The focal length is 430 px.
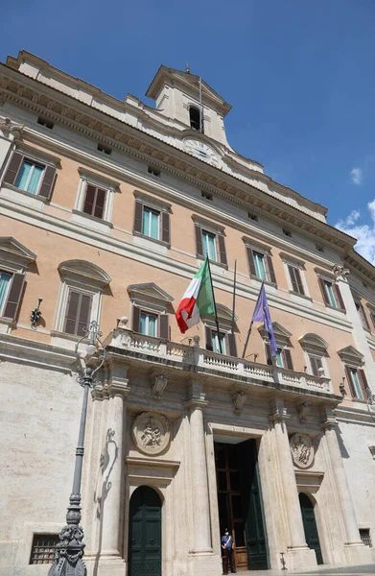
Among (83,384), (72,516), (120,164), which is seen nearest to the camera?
(72,516)

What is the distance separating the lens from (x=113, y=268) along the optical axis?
14.3 m

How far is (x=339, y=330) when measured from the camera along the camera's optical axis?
20438 mm

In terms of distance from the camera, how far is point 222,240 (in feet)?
60.8

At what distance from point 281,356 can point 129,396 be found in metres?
7.34

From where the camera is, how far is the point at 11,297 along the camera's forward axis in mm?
11773

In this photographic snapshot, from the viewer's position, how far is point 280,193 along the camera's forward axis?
77.3 feet

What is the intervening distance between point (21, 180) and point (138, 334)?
6660mm

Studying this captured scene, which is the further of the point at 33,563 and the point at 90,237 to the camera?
the point at 90,237

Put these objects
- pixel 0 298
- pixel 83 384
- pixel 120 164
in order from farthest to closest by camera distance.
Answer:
pixel 120 164, pixel 0 298, pixel 83 384

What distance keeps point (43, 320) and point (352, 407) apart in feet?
42.4

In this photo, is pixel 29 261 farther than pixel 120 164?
No

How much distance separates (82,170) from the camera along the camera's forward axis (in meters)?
16.0

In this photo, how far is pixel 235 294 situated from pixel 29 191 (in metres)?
8.34

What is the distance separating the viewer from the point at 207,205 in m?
19.3

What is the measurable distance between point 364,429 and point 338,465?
11.7ft

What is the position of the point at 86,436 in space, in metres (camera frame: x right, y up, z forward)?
(-2.56, -3.76, 11.05)

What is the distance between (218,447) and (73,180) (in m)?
10.6

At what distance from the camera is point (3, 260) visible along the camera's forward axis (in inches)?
480

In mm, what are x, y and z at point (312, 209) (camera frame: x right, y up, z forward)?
(7101, 4452, 24766)

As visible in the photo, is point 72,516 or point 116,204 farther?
point 116,204

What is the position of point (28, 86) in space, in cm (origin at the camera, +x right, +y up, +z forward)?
(-578, 729, 1577)

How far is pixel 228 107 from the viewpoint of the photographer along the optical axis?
2562cm
